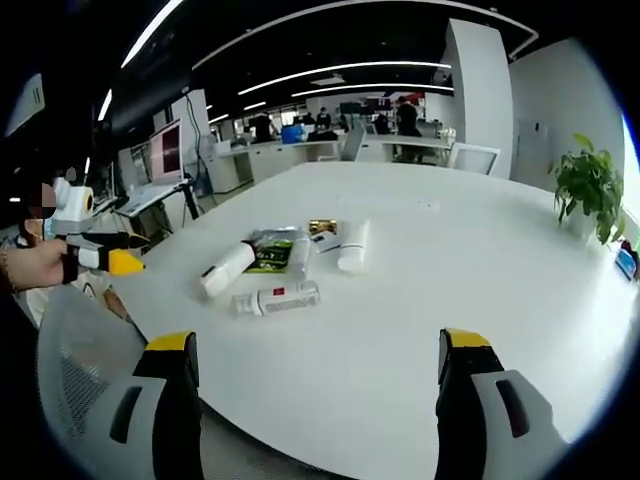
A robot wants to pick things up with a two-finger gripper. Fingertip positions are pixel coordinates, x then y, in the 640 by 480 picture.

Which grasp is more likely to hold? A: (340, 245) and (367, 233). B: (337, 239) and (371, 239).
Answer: B

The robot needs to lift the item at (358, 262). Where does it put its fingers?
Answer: [[337, 242], [371, 242]]

